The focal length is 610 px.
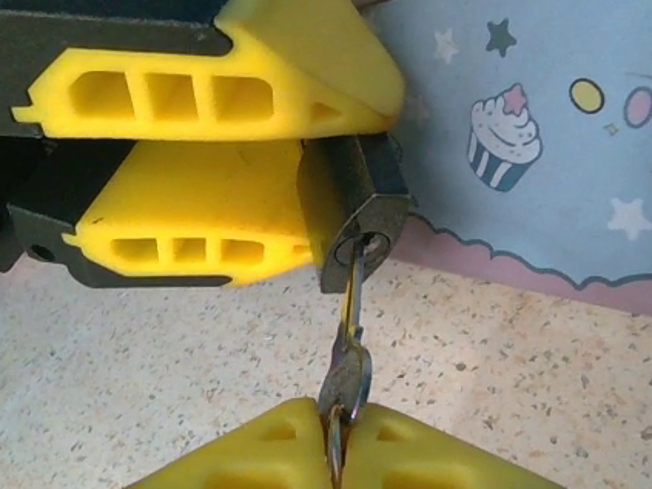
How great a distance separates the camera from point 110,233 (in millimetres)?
130

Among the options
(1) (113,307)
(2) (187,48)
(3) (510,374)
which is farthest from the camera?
(1) (113,307)

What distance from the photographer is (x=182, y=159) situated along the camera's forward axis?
0.145 meters

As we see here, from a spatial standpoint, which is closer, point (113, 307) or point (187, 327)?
point (187, 327)

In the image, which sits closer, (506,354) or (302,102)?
(302,102)

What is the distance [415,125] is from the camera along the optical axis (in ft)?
0.401

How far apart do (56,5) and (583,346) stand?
0.178m

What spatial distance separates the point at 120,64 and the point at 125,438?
0.231 m

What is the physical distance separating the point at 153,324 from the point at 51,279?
14.7 centimetres

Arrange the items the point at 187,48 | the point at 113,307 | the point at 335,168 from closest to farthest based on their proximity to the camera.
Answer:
the point at 187,48
the point at 335,168
the point at 113,307

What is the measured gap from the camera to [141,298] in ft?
1.171

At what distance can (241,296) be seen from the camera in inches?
12.09

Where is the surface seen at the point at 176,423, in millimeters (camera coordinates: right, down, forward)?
(-66, 79, 272)

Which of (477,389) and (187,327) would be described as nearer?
(477,389)

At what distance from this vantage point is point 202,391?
0.908 ft

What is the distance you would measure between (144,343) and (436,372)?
0.570 feet

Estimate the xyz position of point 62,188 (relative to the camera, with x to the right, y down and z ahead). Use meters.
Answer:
(-0.059, -0.013, 0.135)

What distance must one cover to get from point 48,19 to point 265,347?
204 millimetres

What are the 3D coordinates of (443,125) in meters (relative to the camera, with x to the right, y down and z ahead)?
(0.023, -0.023, 0.117)

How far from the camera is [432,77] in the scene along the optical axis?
0.379ft

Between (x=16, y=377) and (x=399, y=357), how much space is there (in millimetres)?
262

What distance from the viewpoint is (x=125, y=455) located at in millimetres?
276

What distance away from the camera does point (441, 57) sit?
11.2 centimetres
